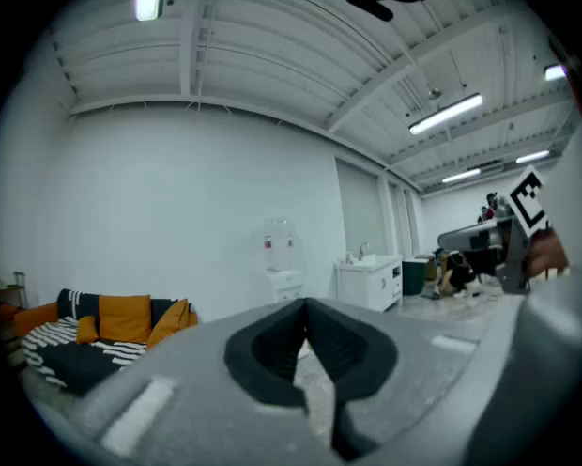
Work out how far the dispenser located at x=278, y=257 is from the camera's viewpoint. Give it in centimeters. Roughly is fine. 129 cm
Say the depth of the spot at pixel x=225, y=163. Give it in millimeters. 1436 mm
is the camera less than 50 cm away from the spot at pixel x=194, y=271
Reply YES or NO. NO
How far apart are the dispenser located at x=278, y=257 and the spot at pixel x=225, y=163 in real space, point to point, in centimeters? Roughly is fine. 119 cm
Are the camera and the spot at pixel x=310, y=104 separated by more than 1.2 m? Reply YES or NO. YES
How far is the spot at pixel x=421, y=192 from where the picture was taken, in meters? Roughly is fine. 4.27 m
